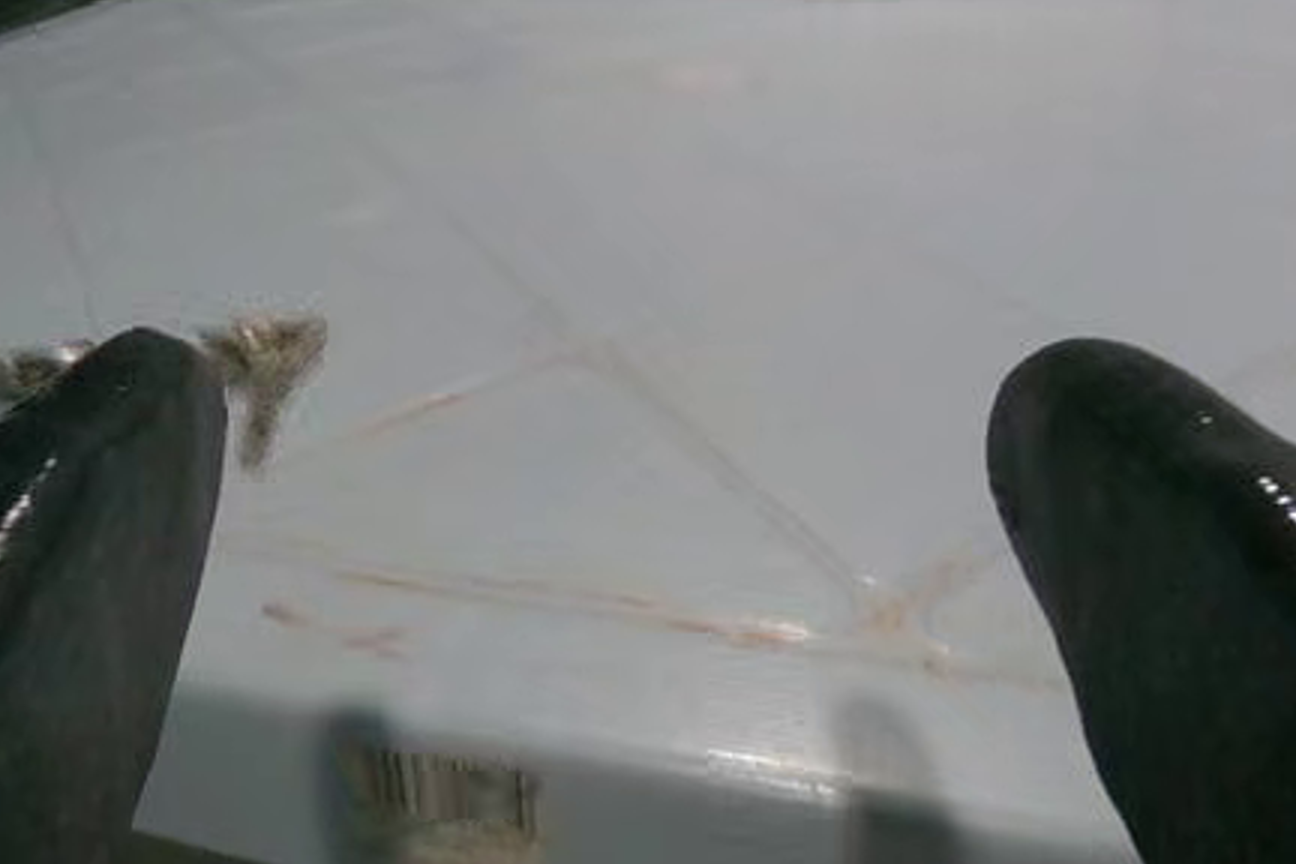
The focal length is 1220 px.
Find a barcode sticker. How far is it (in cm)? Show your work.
Pixel: (460, 820)
Endpoints: (358, 813), (540, 834)
Span in pixels = sqrt((540 - 358)^2 + (834 - 813)^2) = 183 px
Real span: about 2.8 cm
Distance from the camera = focal length * real span / span in pixels = 1220 * 2.8 / 183 = 18.7 cm
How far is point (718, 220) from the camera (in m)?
0.37
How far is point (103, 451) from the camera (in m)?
0.08
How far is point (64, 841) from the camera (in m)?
0.07
